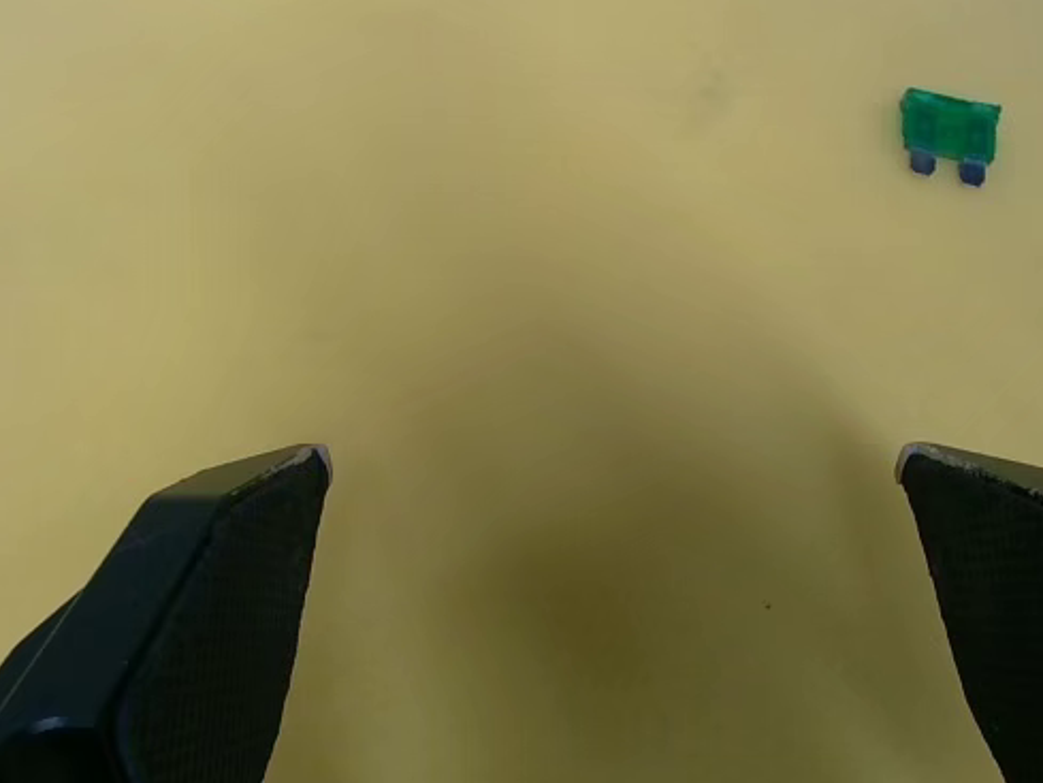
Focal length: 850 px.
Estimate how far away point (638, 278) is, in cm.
13.2
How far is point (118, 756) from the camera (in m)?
0.06
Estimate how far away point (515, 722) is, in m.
0.10
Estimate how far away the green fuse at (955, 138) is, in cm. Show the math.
True size ≈ 1.8 cm
Edge pixels: (904, 128), (994, 147)
Size in pixels = √((994 - 904)² + (147 - 128)²) = 92 px
Distance from the camera = focal length · true size / size in pixels = 850 · 1.8 / 92 = 16.6 cm
